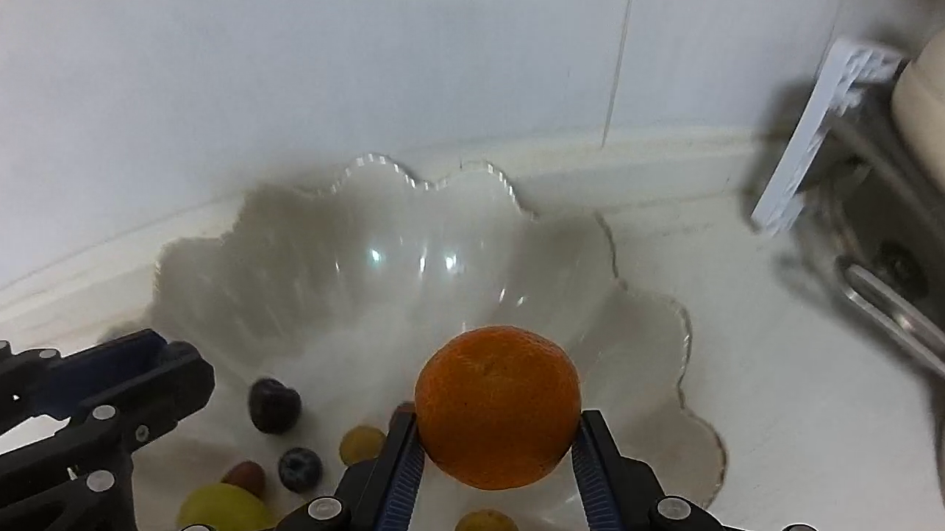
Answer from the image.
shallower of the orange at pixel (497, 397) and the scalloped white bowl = The orange.
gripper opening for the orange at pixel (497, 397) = 1.6 in.
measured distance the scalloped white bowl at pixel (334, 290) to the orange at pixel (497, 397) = 6.7 in.
